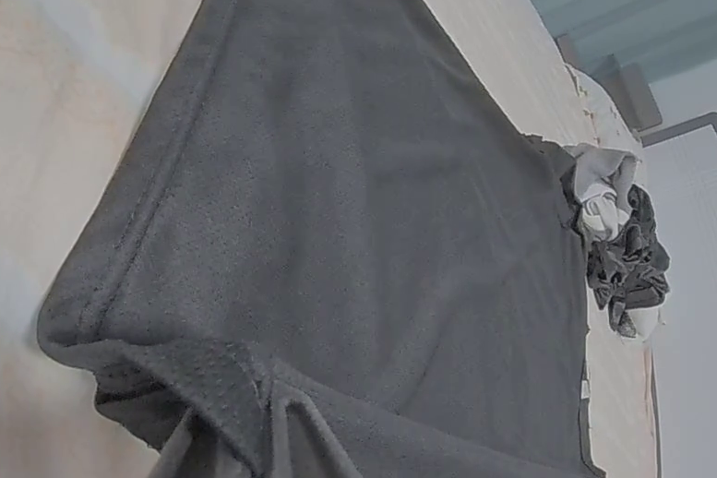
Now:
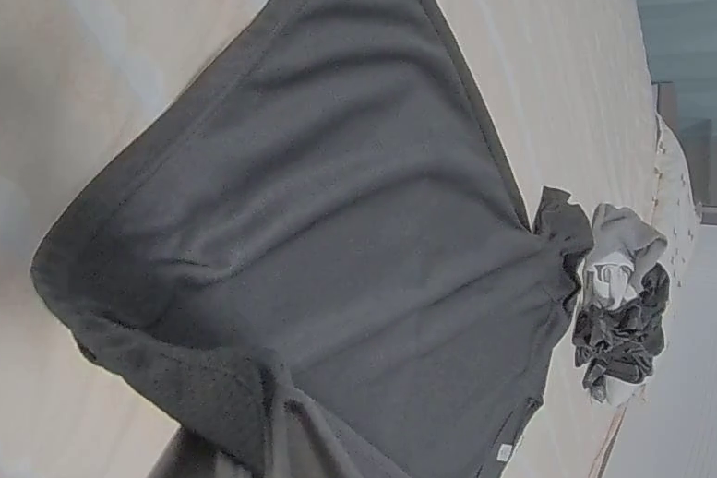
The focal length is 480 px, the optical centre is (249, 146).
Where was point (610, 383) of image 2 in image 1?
[634, 315]
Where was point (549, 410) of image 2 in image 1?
[594, 354]
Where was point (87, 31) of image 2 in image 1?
out of view
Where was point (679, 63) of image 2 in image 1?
[567, 12]
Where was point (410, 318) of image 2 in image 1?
[462, 285]
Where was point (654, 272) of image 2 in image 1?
[634, 191]
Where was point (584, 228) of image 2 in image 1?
[565, 160]
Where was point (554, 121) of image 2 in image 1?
[495, 69]
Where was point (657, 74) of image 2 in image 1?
[550, 30]
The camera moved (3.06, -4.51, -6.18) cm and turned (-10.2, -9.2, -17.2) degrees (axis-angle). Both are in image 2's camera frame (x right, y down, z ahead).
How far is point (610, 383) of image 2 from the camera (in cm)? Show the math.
Match in image 1: (634, 315)
Lens distortion: too large to triangulate
Estimated depth: about 75.0 cm
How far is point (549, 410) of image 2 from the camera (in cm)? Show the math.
Match in image 1: (594, 354)
Lens distortion: too large to triangulate
Estimated depth: about 60.3 cm
